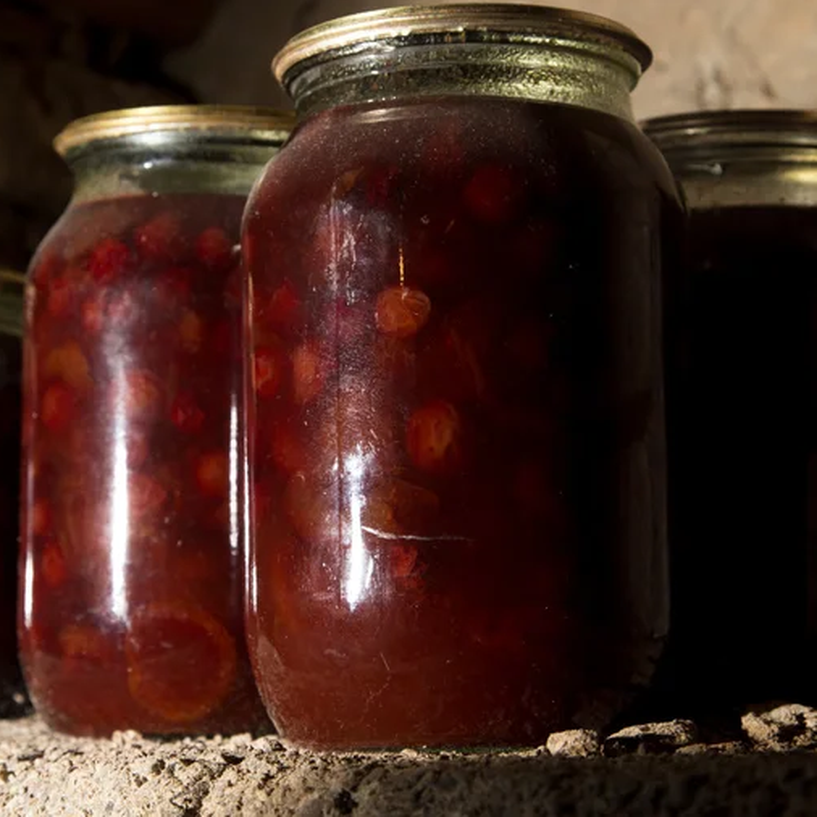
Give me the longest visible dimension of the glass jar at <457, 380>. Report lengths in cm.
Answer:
about 16.8cm
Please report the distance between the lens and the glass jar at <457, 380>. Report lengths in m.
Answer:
about 0.562m
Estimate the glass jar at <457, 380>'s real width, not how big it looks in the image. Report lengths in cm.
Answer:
about 9.3cm
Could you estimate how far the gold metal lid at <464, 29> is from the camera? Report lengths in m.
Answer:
about 0.581m
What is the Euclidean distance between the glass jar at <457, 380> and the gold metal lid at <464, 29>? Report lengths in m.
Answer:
about 0.084m
